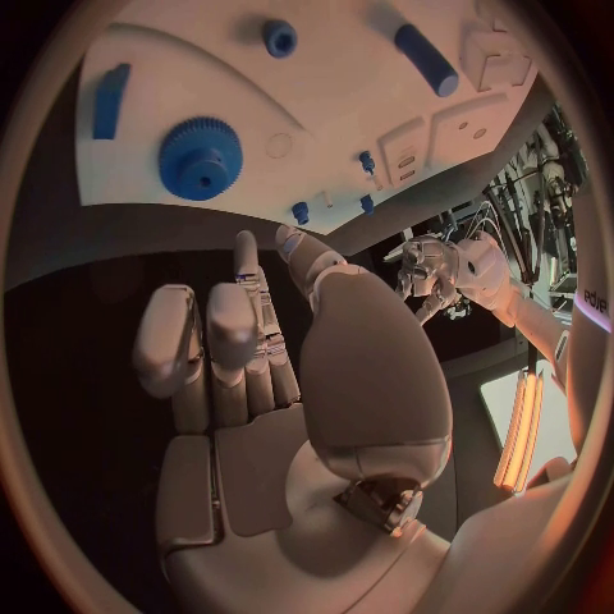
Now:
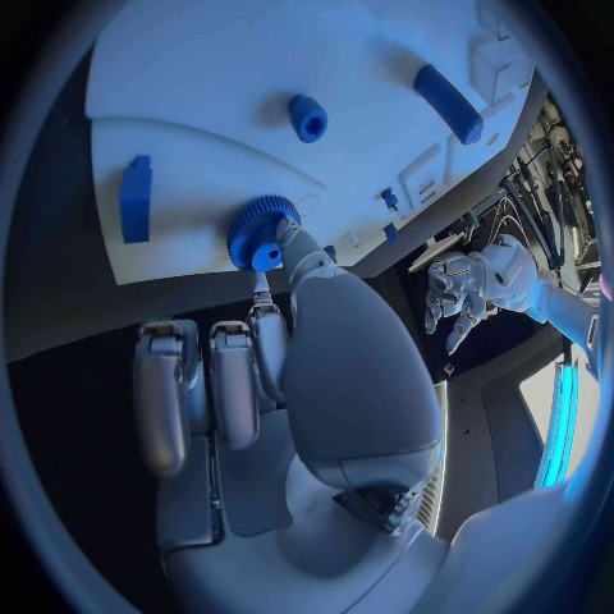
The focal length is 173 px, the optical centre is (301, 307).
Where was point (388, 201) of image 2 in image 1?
[365, 164]
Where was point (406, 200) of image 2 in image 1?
[384, 170]
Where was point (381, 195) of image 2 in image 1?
[359, 156]
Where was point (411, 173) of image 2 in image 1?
[391, 139]
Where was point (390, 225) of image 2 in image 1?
[367, 197]
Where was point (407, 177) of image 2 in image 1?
[386, 142]
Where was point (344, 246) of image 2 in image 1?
[318, 204]
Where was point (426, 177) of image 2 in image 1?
[406, 150]
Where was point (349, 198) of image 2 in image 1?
[325, 150]
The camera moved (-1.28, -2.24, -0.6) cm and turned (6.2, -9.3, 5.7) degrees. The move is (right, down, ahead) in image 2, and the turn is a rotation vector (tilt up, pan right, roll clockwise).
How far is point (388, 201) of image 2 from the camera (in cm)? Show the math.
Same point in image 1: (365, 164)
Lens distortion: too large to triangulate
Depth by eye ≈ 16.0 cm
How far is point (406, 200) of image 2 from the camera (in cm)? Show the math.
Same point in image 1: (384, 170)
Lens distortion: too large to triangulate
Depth by eye ≈ 19.4 cm
